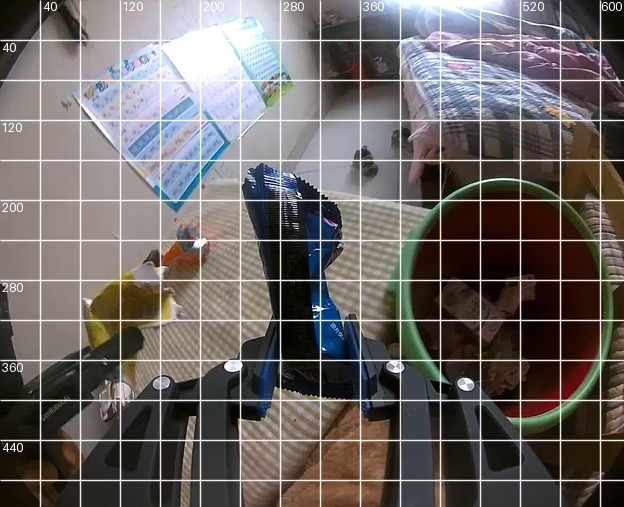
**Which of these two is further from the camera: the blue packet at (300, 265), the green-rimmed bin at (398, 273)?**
green-rimmed bin

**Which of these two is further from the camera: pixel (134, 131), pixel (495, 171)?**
pixel (134, 131)

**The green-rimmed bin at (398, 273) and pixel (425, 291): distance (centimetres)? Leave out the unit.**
11.0

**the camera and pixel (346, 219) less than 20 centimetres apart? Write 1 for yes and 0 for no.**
0

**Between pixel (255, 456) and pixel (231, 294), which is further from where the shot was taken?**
pixel (231, 294)

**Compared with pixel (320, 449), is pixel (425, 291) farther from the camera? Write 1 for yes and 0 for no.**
1

